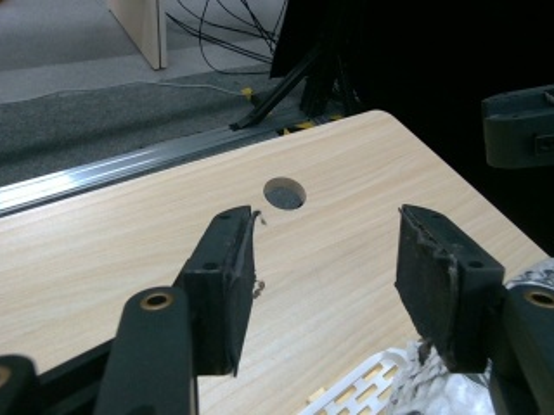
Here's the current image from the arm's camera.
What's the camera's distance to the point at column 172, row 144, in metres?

Approximately 1.296 m.

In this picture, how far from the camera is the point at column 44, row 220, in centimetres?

Approximately 34.8 cm.

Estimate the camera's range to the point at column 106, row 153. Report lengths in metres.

Approximately 1.241 m.

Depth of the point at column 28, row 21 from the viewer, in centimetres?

Approximately 161.2 cm.

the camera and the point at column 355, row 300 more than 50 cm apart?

No.

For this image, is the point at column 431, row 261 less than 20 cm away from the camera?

Yes.

